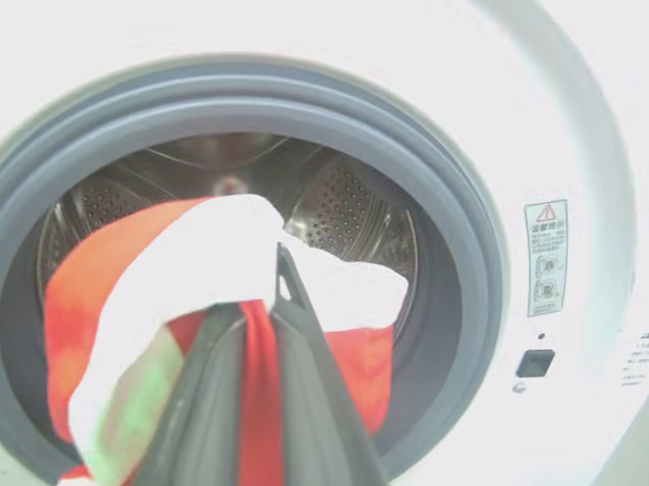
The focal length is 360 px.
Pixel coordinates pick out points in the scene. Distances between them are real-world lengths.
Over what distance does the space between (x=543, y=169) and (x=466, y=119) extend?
0.057 metres

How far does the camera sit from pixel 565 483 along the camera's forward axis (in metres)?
0.322

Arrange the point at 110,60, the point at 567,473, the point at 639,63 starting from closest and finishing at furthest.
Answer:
1. the point at 110,60
2. the point at 639,63
3. the point at 567,473

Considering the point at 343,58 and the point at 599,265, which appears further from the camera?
the point at 599,265

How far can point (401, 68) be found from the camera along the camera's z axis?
175mm

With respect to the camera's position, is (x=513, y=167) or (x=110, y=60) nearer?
(x=110, y=60)

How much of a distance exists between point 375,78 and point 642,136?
14.0 centimetres

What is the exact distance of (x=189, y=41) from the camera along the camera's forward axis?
0.150 m

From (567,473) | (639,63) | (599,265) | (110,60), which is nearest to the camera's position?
(110,60)

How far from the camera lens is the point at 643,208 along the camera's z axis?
21.9 centimetres

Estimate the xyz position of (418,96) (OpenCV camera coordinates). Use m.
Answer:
(0.045, -0.071, 0.183)

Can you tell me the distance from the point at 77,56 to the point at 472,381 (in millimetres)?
304

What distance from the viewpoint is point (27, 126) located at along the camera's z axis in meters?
0.147

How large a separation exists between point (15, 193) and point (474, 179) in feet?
0.775

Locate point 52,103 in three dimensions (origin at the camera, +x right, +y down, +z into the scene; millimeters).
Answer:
(-123, -63, 146)

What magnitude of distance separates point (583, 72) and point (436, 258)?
0.134 meters

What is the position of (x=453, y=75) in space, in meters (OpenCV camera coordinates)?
(0.061, -0.081, 0.182)

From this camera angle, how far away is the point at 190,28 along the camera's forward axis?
0.486 ft

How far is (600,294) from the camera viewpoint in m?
0.257

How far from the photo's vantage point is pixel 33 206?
160mm

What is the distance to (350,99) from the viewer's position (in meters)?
0.175

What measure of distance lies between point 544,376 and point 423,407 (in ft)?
0.292

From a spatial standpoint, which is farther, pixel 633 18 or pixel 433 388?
pixel 433 388
